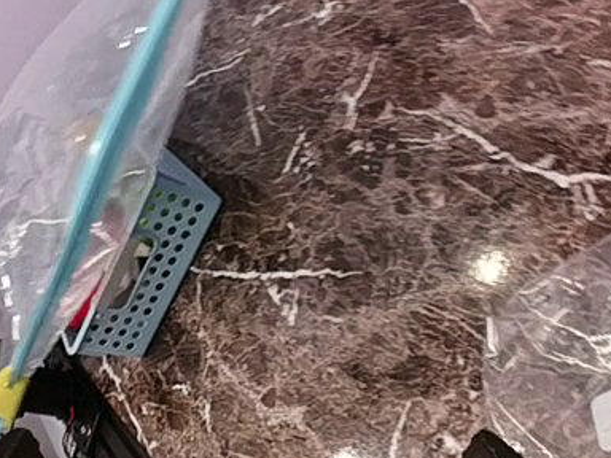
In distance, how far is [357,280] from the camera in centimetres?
37.4

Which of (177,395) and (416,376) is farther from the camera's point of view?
(177,395)

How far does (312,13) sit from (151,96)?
0.404m

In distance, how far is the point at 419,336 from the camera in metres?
0.325

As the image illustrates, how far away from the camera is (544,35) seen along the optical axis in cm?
31.1

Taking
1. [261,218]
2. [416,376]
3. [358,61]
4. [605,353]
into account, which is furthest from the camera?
[261,218]

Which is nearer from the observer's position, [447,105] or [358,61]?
[447,105]

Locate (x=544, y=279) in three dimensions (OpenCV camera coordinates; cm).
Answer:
(12.5, 2.7, 26.7)

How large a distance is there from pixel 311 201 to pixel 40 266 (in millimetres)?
307

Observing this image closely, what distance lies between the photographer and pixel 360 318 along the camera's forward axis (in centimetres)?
36.2

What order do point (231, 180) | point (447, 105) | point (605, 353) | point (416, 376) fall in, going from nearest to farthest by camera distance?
point (605, 353) < point (416, 376) < point (447, 105) < point (231, 180)

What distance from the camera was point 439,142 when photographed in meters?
0.354

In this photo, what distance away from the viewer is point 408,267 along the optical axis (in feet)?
1.132

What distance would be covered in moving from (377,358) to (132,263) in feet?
0.824

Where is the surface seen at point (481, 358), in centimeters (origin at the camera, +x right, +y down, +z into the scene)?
(9.9, 7.3, 29.2)

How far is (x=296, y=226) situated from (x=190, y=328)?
0.153m

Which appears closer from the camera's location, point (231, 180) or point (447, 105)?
point (447, 105)

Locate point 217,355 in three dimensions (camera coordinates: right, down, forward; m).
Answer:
(-0.075, 0.110, 0.459)

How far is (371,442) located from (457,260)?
12.5 centimetres

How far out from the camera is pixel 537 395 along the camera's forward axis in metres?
0.260

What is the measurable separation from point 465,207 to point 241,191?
0.777 ft

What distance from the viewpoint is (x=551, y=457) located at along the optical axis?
243 mm

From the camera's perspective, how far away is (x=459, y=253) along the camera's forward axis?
322mm
